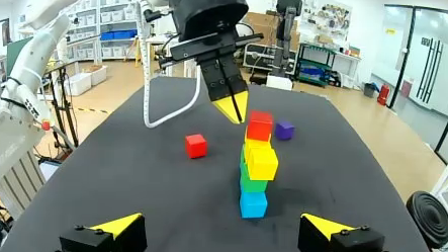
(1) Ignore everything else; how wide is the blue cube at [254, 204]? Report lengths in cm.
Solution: 3.5 cm
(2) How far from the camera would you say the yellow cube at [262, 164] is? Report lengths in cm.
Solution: 25.3 cm
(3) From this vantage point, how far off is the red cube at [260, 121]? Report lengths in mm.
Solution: 273 mm
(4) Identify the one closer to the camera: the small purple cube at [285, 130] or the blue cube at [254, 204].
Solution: The blue cube
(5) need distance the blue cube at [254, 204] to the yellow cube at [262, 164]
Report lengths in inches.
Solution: 2.3 in
